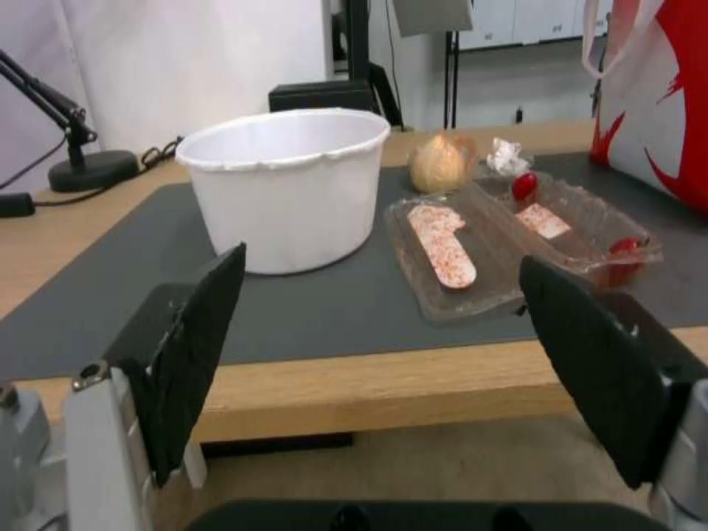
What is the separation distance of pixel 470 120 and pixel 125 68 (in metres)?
2.701

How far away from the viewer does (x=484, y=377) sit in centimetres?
24.9

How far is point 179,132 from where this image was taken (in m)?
0.833

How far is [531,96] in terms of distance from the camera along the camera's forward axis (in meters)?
2.916

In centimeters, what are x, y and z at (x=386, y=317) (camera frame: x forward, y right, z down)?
(30.4, 2.8, 3.2)

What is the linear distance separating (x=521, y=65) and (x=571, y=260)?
3030 mm

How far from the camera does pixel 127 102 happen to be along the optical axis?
811 mm

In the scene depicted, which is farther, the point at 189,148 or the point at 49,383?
the point at 189,148

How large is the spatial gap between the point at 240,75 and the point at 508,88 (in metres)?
2.694

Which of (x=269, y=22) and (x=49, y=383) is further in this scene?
(x=269, y=22)

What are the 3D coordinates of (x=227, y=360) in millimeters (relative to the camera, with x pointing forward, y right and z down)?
(278, -98, 54)

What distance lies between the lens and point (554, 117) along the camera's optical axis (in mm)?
2987

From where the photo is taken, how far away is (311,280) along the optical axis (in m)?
0.354

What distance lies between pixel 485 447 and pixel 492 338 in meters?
1.083

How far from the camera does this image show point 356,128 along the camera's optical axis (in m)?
0.455

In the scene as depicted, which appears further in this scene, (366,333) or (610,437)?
(366,333)

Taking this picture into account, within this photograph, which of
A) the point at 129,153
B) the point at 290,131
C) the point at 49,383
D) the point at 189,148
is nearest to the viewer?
the point at 49,383

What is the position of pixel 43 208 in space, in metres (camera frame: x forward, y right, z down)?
(0.571, -0.500, -0.071)

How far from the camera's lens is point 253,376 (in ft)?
0.871

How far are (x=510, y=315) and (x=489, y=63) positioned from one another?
9.710ft

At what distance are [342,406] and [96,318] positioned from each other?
0.236 metres

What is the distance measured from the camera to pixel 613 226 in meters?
0.330

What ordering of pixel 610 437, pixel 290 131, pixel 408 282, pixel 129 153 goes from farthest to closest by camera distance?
pixel 129 153
pixel 290 131
pixel 408 282
pixel 610 437
